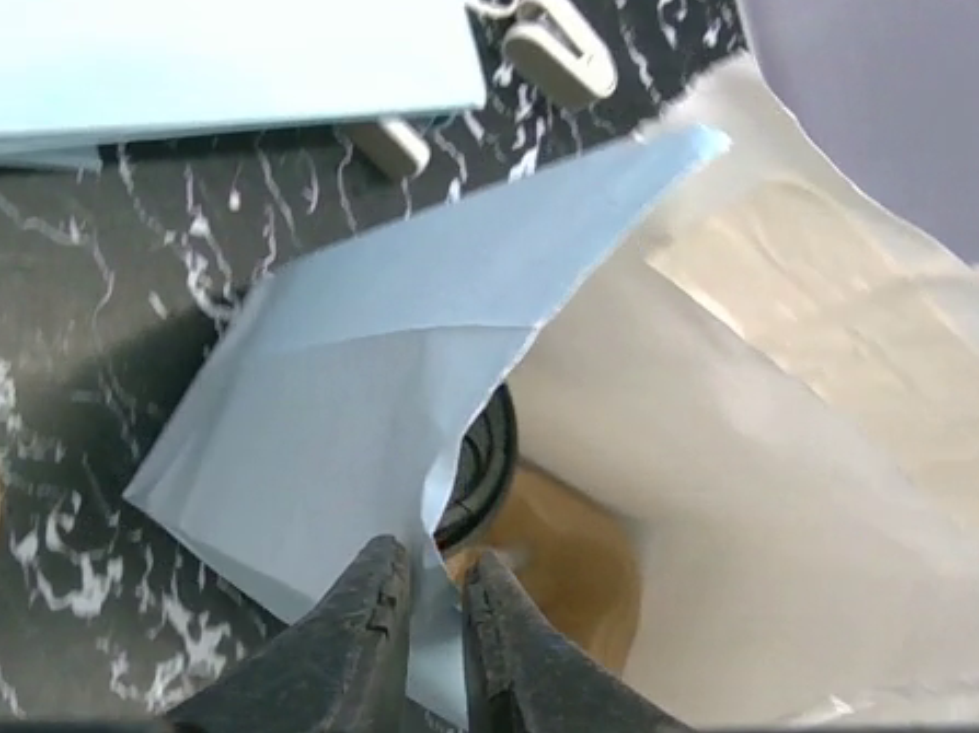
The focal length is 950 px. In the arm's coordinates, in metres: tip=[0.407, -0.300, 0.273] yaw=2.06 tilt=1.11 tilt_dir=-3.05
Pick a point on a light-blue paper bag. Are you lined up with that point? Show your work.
Light-blue paper bag: pixel (298, 462)
Going straight down, the gripper lands at: (18, 550)
Gap right in the picture ≈ 0.017 m
Gap up in the picture ≈ 0.021 m
Picture right, in the arm's axes = (cos(yaw), sin(yaw)) = (cos(2.06), sin(2.06)) = (-0.470, 0.883)
Picture up, in the arm's axes = (-sin(yaw), cos(yaw)) = (-0.883, -0.470)
Move = gap right × picture right + gap up × picture up = 0.017 × (-0.470, 0.883) + 0.021 × (-0.883, -0.470) = (-0.027, 0.005) m
Target = tip + move = (0.407, -0.300) + (-0.027, 0.005) = (0.380, -0.295) m
Distance to move = √((-0.027)² + 0.005²) = 0.027 m
Lined up (within 0.02 m)? 0.027 ≥ 0.02, so no
